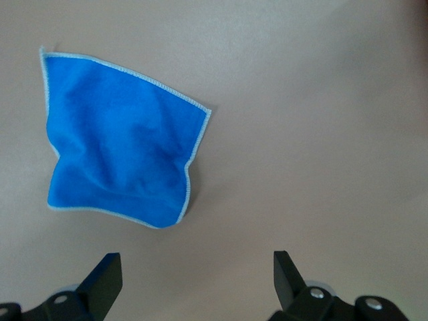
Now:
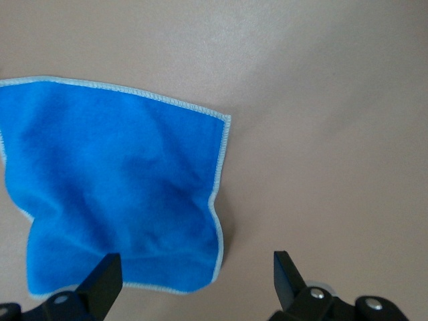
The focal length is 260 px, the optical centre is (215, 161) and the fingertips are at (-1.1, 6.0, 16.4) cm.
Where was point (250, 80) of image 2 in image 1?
[230, 89]
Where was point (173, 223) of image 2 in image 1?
[158, 175]
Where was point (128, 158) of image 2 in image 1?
[135, 125]
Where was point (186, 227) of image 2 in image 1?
[166, 180]
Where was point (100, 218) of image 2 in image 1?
[108, 162]
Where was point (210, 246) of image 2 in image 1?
[180, 196]
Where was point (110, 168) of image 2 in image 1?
[122, 129]
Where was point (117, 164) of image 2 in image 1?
[127, 127]
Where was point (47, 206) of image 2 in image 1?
[75, 145]
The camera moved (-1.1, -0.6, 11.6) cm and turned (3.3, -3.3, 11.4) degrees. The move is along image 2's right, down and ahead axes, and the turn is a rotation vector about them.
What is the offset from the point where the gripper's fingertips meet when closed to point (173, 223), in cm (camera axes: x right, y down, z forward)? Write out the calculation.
In image 1: (158, 175)
Lens distortion: small
Corrected for the turn = (158, 175) rotated by (-3.3, 3.3, -11.4) degrees = (178, 199)
Shift in y = 199 - 223 = -24 px
Pixels from centre = 199 - 161 = 38 px
Depth = (focal length * move down - pixels from centre * move ahead) / shift = (260 * (-0.6) - 38 * 11.6) / (-24) = (-156 - 440.8) / (-24) = -596.8 / (-24) = 24.9 cm
Right of the camera = (x - centre x) * depth / focal length = (173 - 215) * 24.9 / 260 = -4.0 cm
Down from the camera = (y - centre y) * depth / focal length = (223 - 161) * 24.9 / 260 = 5.9 cm
Offset = (right, down, depth) - fingertips = (-4.0, 5.9, 24.9) - (-1.1, 6.0, 16.4) = (-2.9, -0.1, 8.5) cm
If I closed now, would that point be between the fingertips? no
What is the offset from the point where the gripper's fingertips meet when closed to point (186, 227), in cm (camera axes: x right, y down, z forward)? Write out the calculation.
In image 1: (166, 180)
Lens distortion: small
Corrected for the turn = (166, 180) rotated by (-3.3, 3.3, -11.4) degrees = (187, 203)
Shift in y = 203 - 227 = -24 px
Pixels from centre = 203 - 161 = 42 px
Depth = (focal length * move down - pixels from centre * move ahead) / shift = (260 * (-0.6) - 42 * 11.6) / (-24) = (-156 - 487.2) / (-24) = -643.2 / (-24) = 26.8 cm
Right of the camera = (x - centre x) * depth / focal length = (186 - 215) * 26.8 / 260 = -3.0 cm
Down from the camera = (y - centre y) * depth / focal length = (227 - 161) * 26.8 / 260 = 6.8 cm
Offset = (right, down, depth) - fingertips = (-3.0, 6.8, 26.8) - (-1.1, 6.0, 16.4) = (-1.9, 0.8, 10.4) cm
If I closed now, would that point be between the fingertips? no
